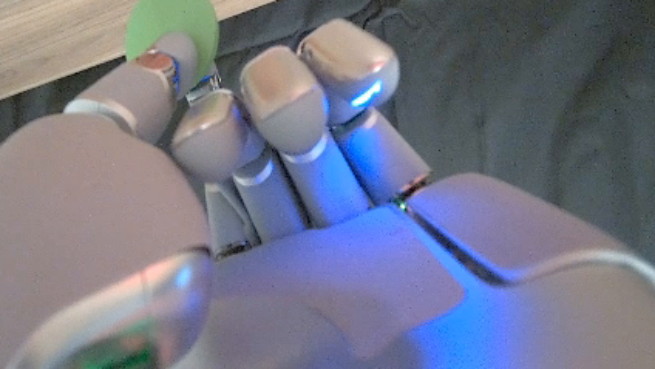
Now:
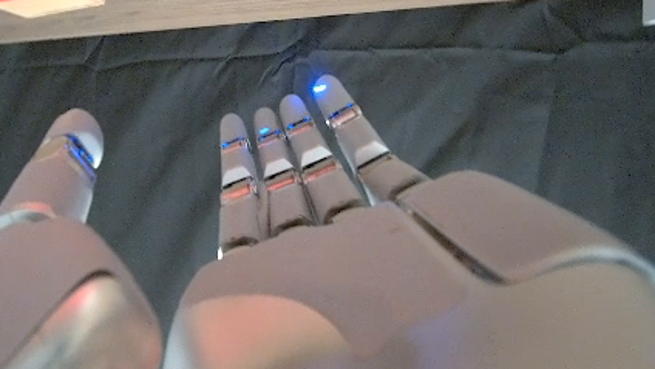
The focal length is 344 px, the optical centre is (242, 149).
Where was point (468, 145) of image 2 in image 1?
[630, 58]
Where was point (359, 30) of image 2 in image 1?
out of view
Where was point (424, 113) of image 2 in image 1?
[561, 34]
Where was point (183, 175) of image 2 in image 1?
hidden
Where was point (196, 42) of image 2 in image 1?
[256, 26]
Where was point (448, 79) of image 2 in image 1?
out of view
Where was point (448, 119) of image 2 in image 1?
[595, 33]
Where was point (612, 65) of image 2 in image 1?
out of view
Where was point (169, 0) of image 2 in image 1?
out of view
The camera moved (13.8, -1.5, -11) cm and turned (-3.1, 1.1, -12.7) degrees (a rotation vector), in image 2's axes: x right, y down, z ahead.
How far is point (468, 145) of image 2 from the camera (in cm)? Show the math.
Match in image 1: (630, 58)
Lens distortion: small, but non-square pixels can throw off triangulation
Estimated depth ≈ 56.1 cm
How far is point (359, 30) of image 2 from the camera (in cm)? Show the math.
Match in image 1: out of view, so can't triangulate
Estimated depth ≈ 58.0 cm
